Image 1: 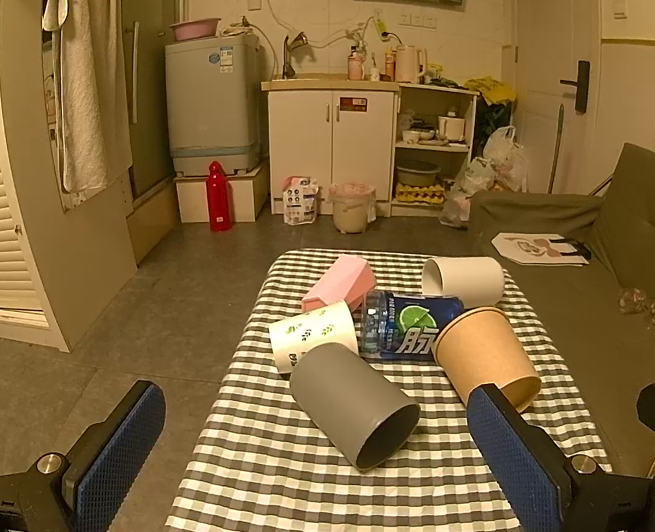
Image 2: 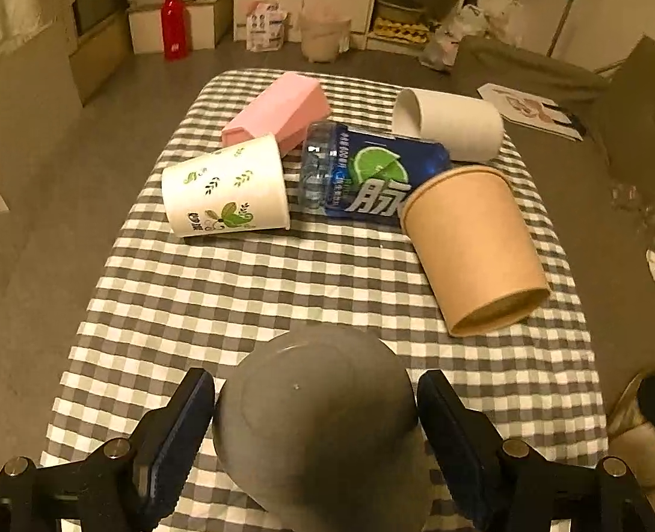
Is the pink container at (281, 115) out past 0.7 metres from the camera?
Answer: No
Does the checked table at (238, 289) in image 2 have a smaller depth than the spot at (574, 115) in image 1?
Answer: Yes
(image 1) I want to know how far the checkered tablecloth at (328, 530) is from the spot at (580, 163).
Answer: 1.796 metres
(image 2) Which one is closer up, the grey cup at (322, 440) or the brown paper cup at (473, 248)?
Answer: The grey cup
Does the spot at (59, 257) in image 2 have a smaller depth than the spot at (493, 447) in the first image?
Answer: No
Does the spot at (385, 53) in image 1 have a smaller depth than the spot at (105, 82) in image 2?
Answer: No
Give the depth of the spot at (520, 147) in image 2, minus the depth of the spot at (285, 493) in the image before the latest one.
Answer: 0.563 metres
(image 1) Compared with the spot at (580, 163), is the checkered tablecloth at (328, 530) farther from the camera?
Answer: No
